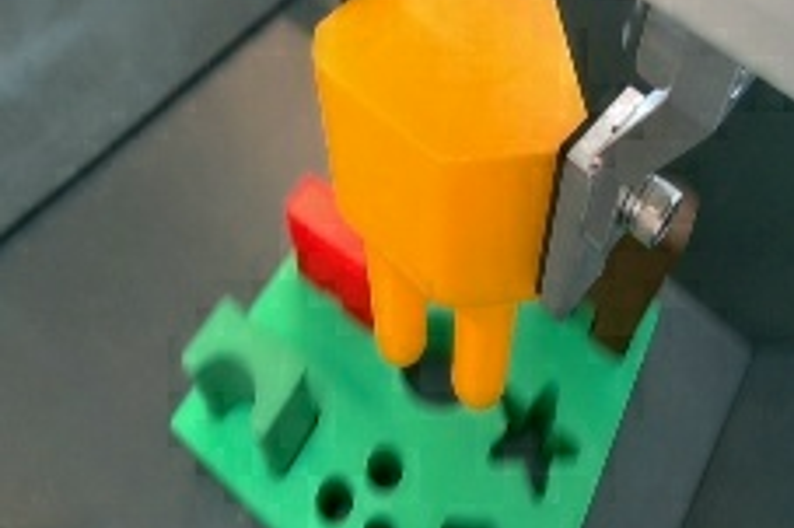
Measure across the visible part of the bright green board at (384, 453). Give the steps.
Real size ≈ 22.4 cm
Edges: (201, 387), (579, 525)
Size in the image = √((579 − 201)² + (525 − 387)²) = 402 px
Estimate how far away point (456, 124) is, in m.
0.115
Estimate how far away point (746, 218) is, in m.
0.380
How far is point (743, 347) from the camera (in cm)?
42.4
